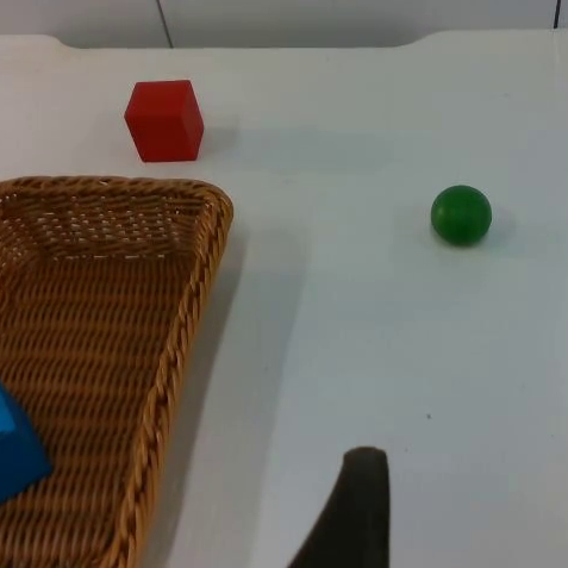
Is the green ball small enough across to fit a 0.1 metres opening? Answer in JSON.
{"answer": true}
